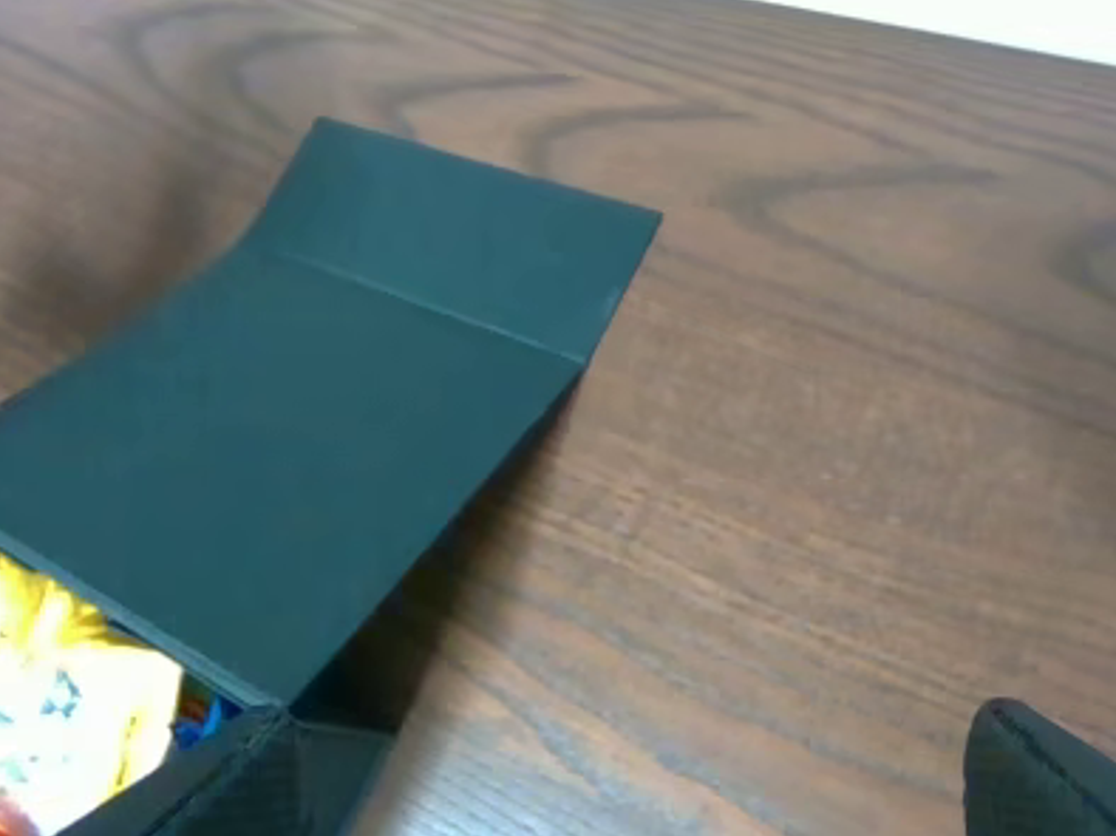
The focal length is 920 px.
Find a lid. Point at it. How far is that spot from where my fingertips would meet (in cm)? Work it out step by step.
Where the fingertips would meet: at (618, 777), depth ≈ 9.5 cm
Lid: at (236, 469), depth ≈ 35.2 cm
Forward = object depth - fingertip depth = 35.2 - 9.5 = 25.7 cm
Right of the fingertips ≈ -14.7 cm
Down from the fingertips ≈ -2.4 cm
Straight-line distance = √(forward² + right² + down²) = √(25.7² + (-14.7)² + (-2.4)²) = 29.7 cm
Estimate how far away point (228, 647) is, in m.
0.299
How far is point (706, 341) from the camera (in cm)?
38.0
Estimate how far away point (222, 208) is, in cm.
47.0
